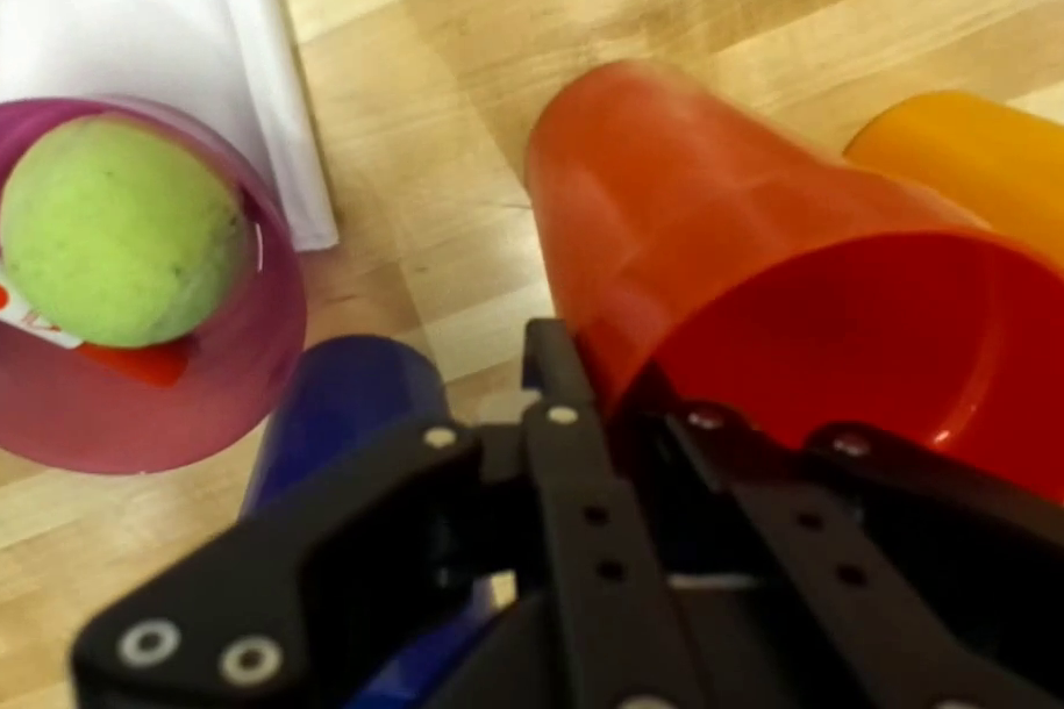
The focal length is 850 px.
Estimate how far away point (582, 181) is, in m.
0.199
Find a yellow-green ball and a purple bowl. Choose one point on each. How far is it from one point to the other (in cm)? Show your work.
Yellow-green ball: at (123, 230), depth ≈ 20.6 cm
Purple bowl: at (56, 408), depth ≈ 26.9 cm
Offset in the image plane ≈ 6.8 cm
Depth offset = 26.9 - 20.6 = 6.3 cm
Total distance = √(offset in the image plane² + depth offset²) = √(6.8² + 6.3²) = 9.3 cm
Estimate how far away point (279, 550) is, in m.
0.098
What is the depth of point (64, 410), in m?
0.270
